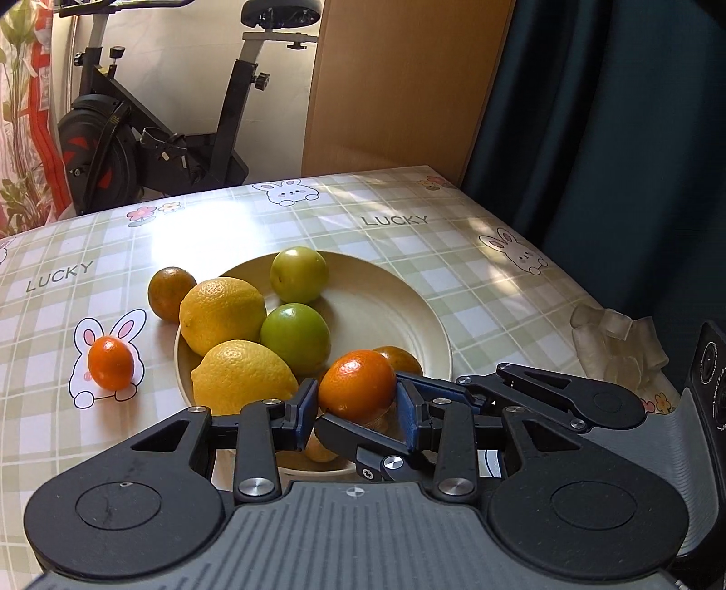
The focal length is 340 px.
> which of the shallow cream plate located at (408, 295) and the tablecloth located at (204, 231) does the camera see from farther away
tablecloth
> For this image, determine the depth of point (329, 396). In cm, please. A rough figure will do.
14
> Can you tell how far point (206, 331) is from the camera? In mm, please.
191
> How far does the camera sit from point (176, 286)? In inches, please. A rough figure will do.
9
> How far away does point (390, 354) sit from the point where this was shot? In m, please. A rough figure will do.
0.21
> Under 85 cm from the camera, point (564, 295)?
yep
